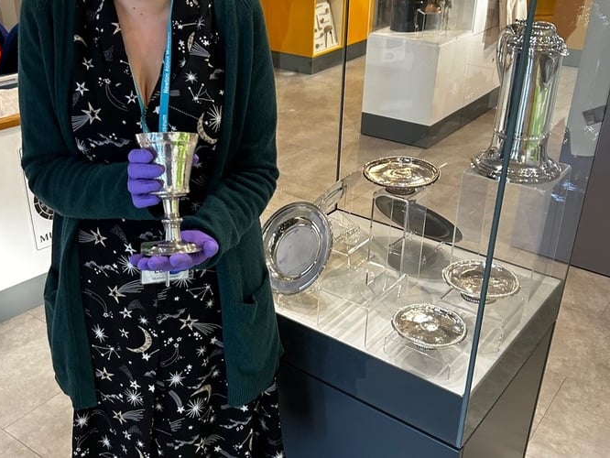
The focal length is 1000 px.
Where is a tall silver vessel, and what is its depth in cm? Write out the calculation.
Location: (528, 105)
Edge pixels: (516, 182), (538, 21)
Apparent span = √((538 - 516)² + (182 - 21)²) = 162 px
Actual span ≈ 32.2 cm
Distance = focal length · actual span / apparent span = 1000 · 32.2 / 162 = 198.8 cm
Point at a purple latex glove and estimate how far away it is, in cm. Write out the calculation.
Location: (179, 257)
Edge pixels: (138, 267), (217, 243)
Apparent span = √((217 - 138)² + (267 - 243)²) = 83 px
Actual span ≈ 14.0 cm
Distance = focal length · actual span / apparent span = 1000 · 14.0 / 83 = 168.7 cm
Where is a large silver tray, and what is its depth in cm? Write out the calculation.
Location: (296, 246)
Edge pixels: (288, 293), (304, 201)
Apparent span = √((304 - 288)² + (293 - 201)²) = 93 px
Actual span ≈ 21.4 cm
Distance = focal length · actual span / apparent span = 1000 · 21.4 / 93 = 230.1 cm
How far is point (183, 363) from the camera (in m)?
1.950
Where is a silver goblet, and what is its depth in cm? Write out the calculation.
Location: (171, 187)
Edge pixels: (170, 255), (171, 132)
Apparent span = √((171 - 170)² + (255 - 132)²) = 123 px
Actual span ≈ 20.9 cm
Distance = focal length · actual span / apparent span = 1000 · 20.9 / 123 = 169.9 cm
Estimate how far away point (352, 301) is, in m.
2.269
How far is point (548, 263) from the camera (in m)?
2.306
